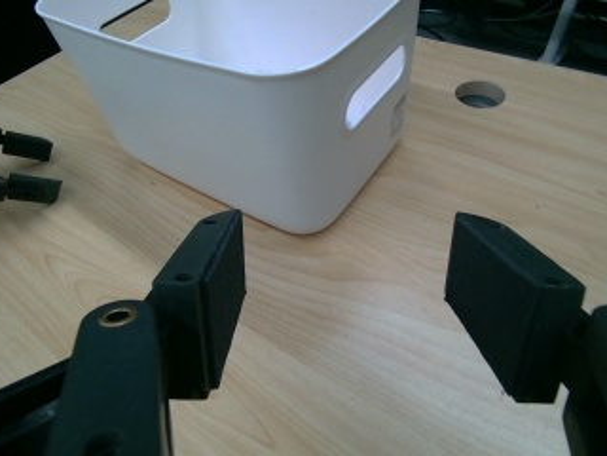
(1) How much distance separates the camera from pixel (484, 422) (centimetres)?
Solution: Approx. 23 cm
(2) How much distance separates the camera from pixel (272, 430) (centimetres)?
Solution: Approx. 24 cm
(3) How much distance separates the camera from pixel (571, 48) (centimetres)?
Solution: Approx. 159 cm
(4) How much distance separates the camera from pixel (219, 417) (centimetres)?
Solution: Approx. 25 cm
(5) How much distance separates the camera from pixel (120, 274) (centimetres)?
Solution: Approx. 33 cm
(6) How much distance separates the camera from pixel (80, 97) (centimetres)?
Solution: Approx. 50 cm
